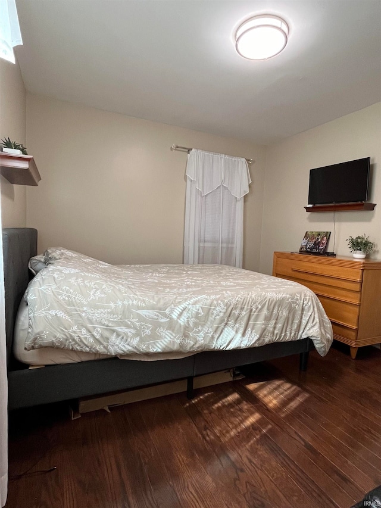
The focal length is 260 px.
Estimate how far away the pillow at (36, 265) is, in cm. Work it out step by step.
Edges: (28, 269), (45, 256)
True size ~ 14.4 cm
Apparent size = sqrt((45 - 28)**2 + (269 - 256)**2) = 21 px
Distance from the camera = focal length * true size / apparent size = 260 * 14.4 / 21 = 178.3 cm
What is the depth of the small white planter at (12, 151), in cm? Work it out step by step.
Edges: (2, 150), (22, 152)
True size ~ 11.9 cm
Apparent size = sqrt((22 - 2)**2 + (152 - 150)**2) = 20 px
Distance from the camera = focal length * true size / apparent size = 260 * 11.9 / 20 = 154.7 cm
